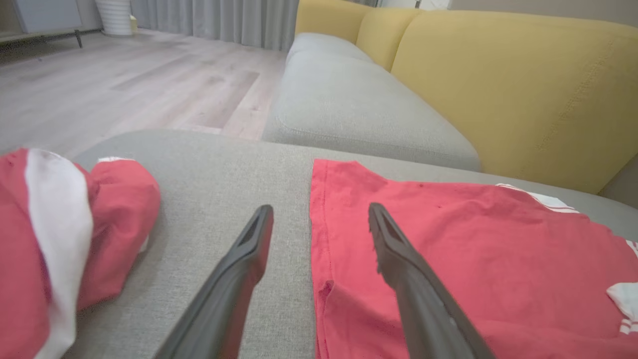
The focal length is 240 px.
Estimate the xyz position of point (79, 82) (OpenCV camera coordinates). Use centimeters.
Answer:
(-140.4, -63.4, 135.4)

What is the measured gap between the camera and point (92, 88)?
1329mm

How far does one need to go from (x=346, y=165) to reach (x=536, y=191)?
371 millimetres

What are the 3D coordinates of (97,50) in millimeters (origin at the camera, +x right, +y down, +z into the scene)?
(-1848, -1169, 1928)

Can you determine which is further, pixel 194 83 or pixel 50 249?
pixel 194 83

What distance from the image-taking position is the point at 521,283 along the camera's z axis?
22.2 cm

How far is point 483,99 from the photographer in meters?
0.703

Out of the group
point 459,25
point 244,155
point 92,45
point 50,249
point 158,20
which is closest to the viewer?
point 50,249

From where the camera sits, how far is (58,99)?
1150mm

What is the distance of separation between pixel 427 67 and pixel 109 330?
4.073 feet

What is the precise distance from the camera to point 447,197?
1.032 feet

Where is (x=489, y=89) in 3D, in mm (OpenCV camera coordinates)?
(491, -291, 684)

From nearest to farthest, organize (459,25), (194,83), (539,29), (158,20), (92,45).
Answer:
(539,29)
(459,25)
(194,83)
(92,45)
(158,20)

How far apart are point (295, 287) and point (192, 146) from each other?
26.0cm

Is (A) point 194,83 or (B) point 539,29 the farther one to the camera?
(A) point 194,83

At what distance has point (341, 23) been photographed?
7.837ft

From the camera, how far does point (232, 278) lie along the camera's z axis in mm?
71

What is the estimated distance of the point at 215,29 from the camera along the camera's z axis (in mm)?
3152

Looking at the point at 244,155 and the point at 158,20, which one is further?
the point at 158,20

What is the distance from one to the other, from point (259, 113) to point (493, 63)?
3.806 feet

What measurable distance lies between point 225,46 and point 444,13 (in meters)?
2.720

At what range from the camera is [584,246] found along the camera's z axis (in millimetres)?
280

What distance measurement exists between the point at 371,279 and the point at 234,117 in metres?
1.334
